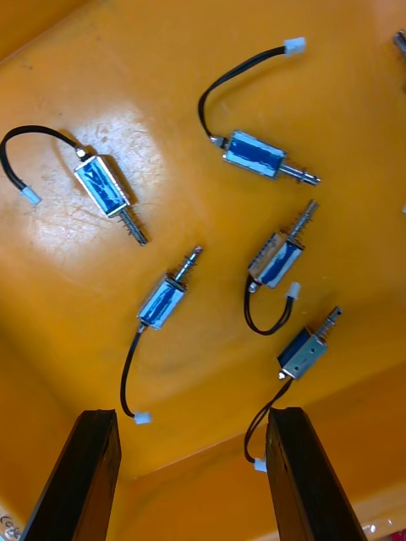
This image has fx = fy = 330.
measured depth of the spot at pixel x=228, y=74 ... 0.146 m
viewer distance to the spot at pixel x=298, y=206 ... 0.188 m
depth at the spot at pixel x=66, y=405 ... 0.226 m
